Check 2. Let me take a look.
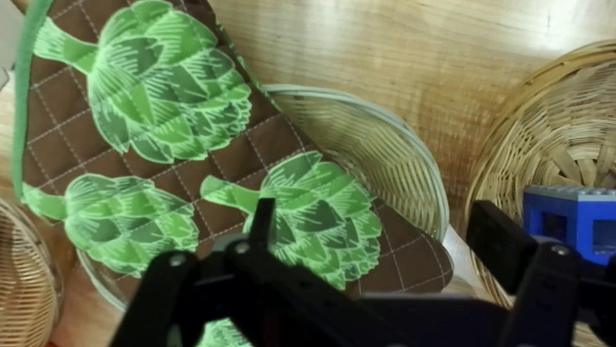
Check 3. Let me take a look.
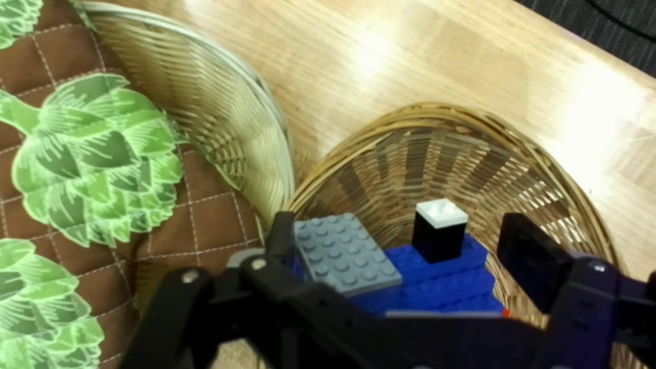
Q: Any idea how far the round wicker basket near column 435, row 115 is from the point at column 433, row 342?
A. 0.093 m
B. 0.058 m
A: A.
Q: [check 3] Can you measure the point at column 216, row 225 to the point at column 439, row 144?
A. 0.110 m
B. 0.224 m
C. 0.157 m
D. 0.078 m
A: A.
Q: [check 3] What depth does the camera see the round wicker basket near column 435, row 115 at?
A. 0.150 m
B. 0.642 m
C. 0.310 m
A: A.
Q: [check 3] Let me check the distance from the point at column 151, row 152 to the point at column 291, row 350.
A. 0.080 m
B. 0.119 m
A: B.
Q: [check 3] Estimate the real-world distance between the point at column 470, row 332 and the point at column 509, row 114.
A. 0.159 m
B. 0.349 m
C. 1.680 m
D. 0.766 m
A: A.
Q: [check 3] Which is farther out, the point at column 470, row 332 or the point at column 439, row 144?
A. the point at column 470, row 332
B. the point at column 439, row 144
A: B.
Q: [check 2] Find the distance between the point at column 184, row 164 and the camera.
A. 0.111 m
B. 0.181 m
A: B.
